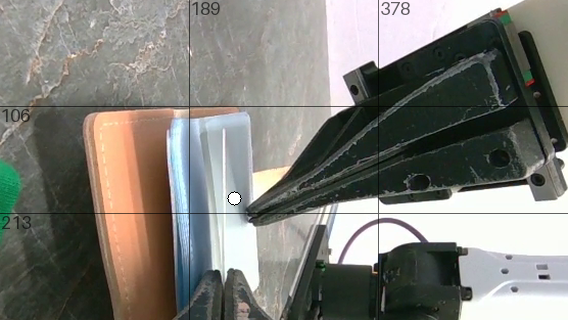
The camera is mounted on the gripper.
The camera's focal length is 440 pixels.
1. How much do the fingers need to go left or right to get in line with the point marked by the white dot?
Right by 0.5 centimeters.
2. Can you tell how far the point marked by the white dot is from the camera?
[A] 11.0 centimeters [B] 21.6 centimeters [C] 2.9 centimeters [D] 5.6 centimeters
[B]
